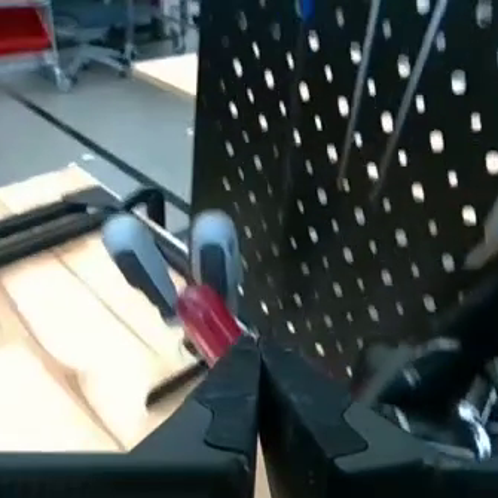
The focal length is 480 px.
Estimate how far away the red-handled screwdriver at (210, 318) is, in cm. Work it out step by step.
Actual size ~ 2.6 cm
Endpoints: (185, 335), (227, 308)
Size in the image = sqrt((227 - 185)**2 + (335 - 308)**2) = 50 px
Depth = focal length * actual size / size in the image = 480 * 2.6 / 50 = 25.0 cm
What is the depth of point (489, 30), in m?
0.176
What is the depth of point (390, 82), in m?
0.210
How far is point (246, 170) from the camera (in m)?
0.291
